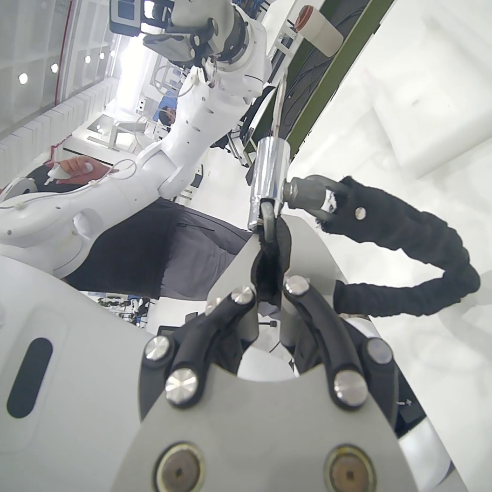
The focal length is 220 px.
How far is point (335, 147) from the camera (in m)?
0.514
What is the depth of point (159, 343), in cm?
6.7
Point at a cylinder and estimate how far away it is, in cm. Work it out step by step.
Location: (312, 24)
Endpoints: (309, 41), (327, 20)
Size in pixels = sqrt((327 - 309)**2 + (41 - 20)**2) = 28 px
Actual size ~ 7.9 cm
Depth = focal length * actual size / size in pixels = 220 * 7.9 / 28 = 62.1 cm
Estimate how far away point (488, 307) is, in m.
0.235
